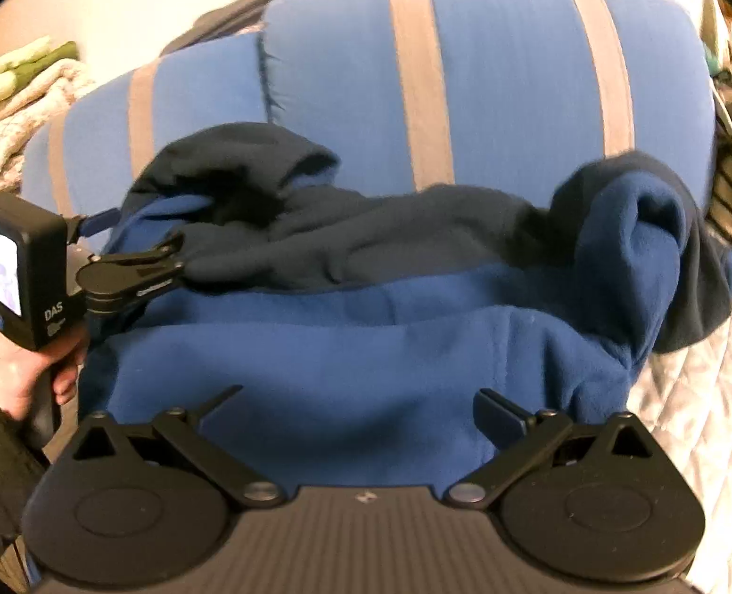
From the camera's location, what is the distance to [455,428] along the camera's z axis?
208 millimetres

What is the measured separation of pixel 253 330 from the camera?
0.866 ft

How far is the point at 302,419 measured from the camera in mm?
223

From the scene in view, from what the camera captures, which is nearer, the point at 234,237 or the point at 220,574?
the point at 220,574

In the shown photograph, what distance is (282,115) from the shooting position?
37.8 cm

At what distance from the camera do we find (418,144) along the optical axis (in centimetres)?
34.9

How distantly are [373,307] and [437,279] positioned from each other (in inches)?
2.41

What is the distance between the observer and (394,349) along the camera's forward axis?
24.3cm

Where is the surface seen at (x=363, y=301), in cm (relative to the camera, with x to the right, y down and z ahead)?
(-0.2, 0.4, 31.2)

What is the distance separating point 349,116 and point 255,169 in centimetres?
13.2

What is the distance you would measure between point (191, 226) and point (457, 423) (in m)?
0.328

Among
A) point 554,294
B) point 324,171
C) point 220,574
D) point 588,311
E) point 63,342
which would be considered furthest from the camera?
point 324,171

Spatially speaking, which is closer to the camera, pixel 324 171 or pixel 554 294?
pixel 554 294

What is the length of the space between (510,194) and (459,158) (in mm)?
67

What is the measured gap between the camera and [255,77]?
1.205 feet

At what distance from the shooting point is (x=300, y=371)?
0.236m

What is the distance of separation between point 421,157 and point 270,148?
6.30 inches

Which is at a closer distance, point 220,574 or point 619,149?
point 220,574

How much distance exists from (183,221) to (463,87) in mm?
339

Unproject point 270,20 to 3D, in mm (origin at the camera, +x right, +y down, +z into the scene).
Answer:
(-121, -355, 333)

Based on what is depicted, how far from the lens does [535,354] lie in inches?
7.96

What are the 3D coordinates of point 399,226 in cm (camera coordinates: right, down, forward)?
(3.0, -6.2, 30.2)

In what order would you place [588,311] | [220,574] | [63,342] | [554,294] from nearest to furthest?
1. [220,574]
2. [63,342]
3. [588,311]
4. [554,294]
